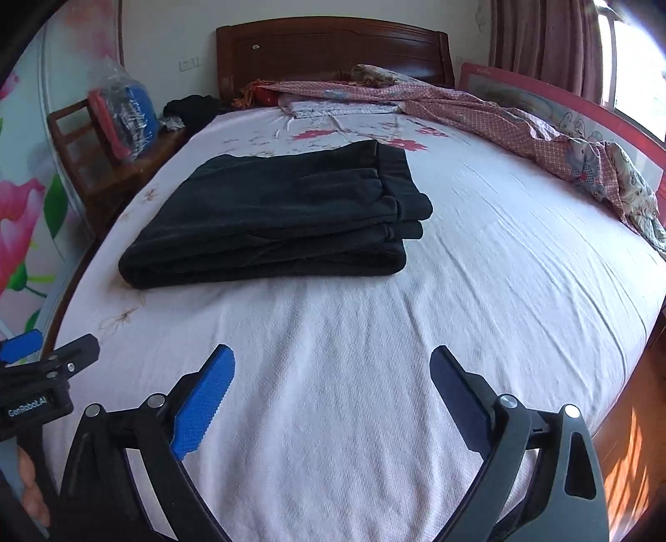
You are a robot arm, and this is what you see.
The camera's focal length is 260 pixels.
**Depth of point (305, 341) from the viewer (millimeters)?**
about 184 mm

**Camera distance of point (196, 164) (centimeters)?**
about 47.4 cm

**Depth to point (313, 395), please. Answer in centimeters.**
about 15.6 cm

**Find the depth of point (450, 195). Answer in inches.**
about 13.4 in

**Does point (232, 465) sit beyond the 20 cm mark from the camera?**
no

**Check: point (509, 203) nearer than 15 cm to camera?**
no

